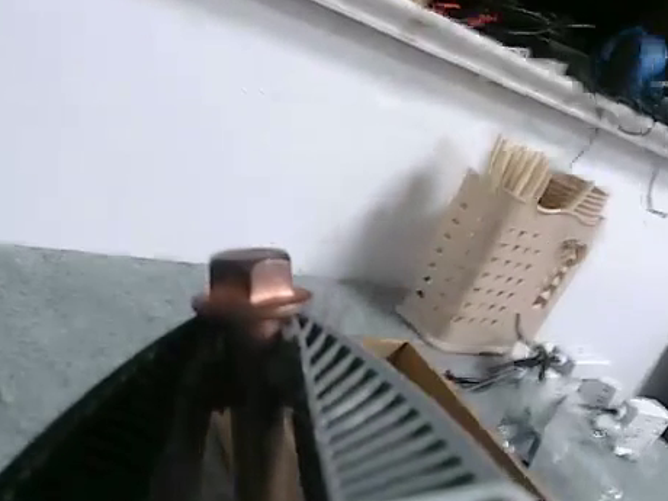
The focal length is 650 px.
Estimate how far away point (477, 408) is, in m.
0.502
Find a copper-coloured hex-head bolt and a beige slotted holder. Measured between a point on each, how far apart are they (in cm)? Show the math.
Copper-coloured hex-head bolt: at (251, 286), depth ≈ 12.0 cm
Beige slotted holder: at (504, 256), depth ≈ 55.1 cm
Offset across the image ≈ 20.2 cm
Depth offset = 55.1 - 12.0 = 43.1 cm
Distance = √(offset across the image² + depth offset²) = √(20.2² + 43.1²) = 47.6 cm
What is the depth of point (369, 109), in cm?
56.5
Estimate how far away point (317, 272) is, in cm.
63.6
